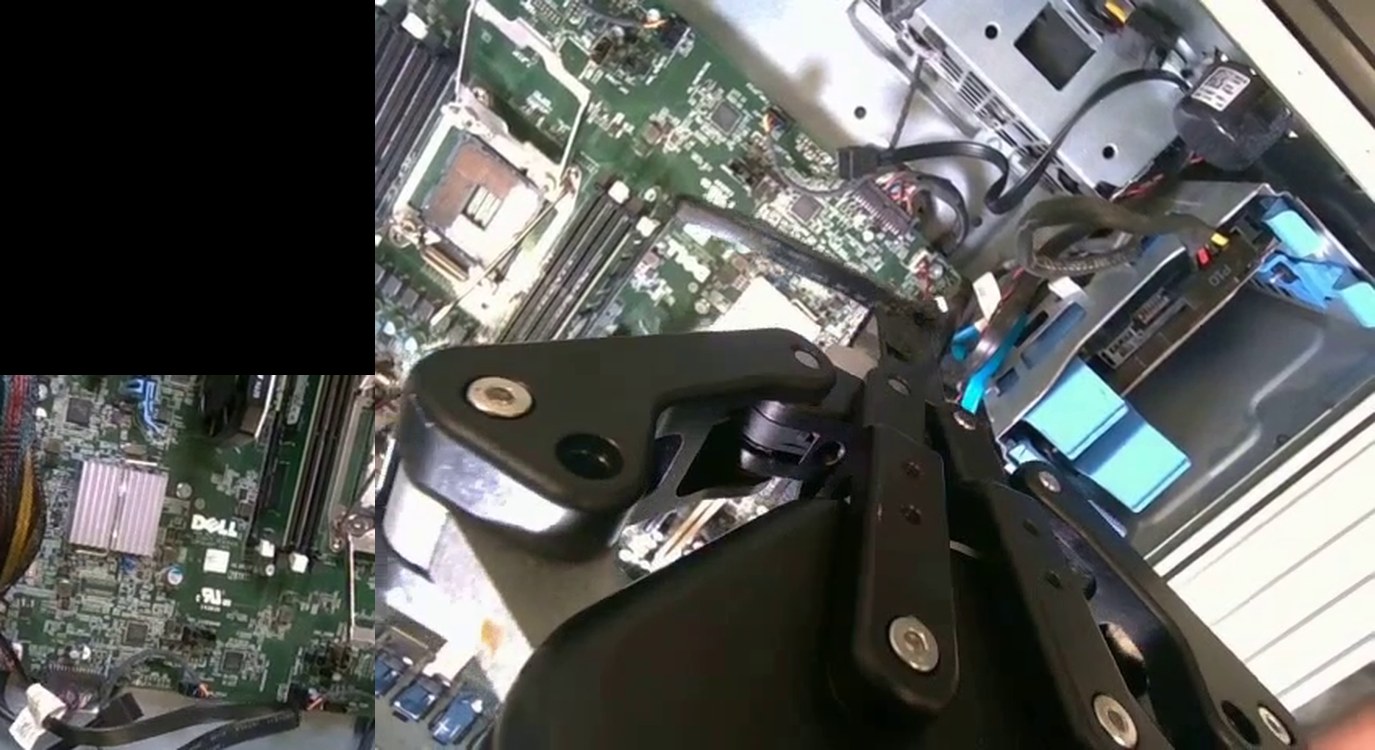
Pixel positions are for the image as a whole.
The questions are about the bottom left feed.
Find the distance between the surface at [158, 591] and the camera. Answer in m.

Somewhere near 0.340 m.

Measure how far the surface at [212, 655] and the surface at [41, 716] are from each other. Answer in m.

About 0.100 m apart.

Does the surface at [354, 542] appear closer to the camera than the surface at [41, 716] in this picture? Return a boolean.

false

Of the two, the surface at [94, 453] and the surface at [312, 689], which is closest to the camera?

The surface at [94, 453] is nearer.

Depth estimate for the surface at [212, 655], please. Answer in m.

Close to 0.357 m.

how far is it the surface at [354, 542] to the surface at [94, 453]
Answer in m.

About 0.147 m.

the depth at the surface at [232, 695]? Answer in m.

It's 0.365 m away.

